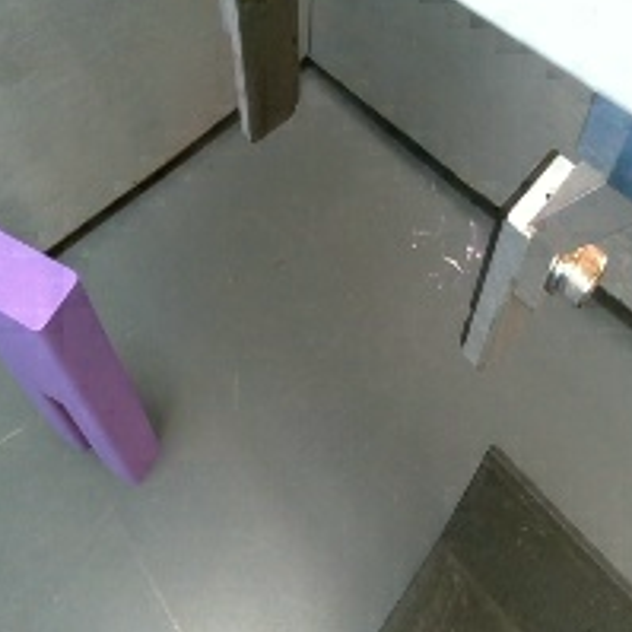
Question: From where this photo was taken, how far away is pixel <160, 525> in millimeters? Answer in JSON.
Answer: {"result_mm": 235}

Question: Which one is deeper in the image, pixel <322, 182> or pixel <166, 389>? Answer in JSON.
Answer: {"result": "pixel <322, 182>"}

Question: How far away from the viewer does pixel <595, 360> sit in millimeters? Answer in JSON.
Answer: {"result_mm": 266}

Question: Given 100mm, is pixel <281, 350> nearer the camera than that? Answer in JSON.
Answer: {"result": false}

